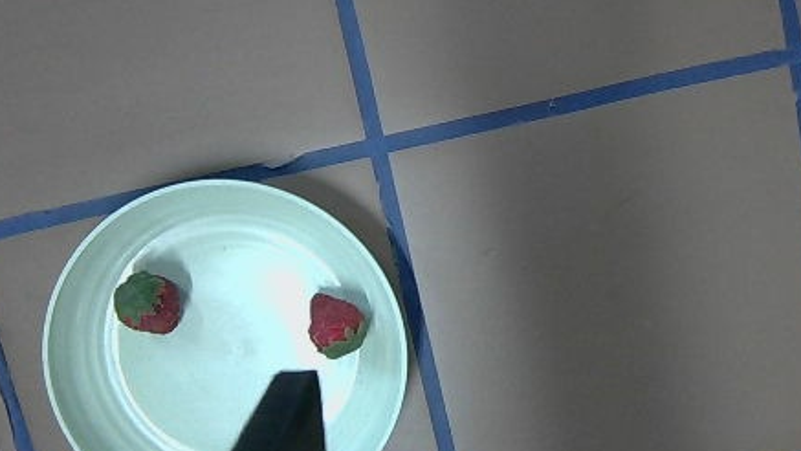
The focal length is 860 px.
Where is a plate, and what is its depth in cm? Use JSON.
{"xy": [230, 387], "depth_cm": 49.0}
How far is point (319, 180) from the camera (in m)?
0.480
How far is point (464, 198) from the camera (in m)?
0.483
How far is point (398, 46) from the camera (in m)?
0.470
